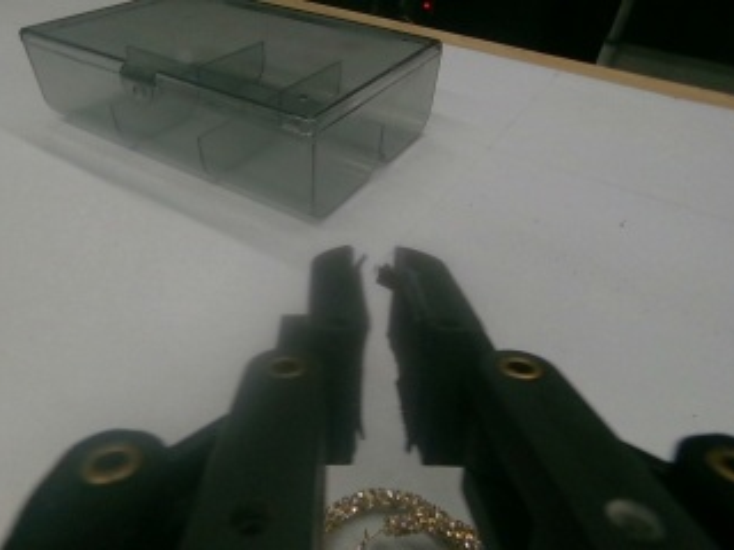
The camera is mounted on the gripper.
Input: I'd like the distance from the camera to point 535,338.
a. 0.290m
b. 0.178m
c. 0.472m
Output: b.
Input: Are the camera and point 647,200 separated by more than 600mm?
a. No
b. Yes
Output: a.
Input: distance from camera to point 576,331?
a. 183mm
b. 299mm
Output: a.
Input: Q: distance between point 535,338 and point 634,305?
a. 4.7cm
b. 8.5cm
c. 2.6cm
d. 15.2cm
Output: a.
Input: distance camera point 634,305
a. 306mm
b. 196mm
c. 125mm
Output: b.
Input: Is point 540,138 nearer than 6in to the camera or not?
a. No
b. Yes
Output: a.
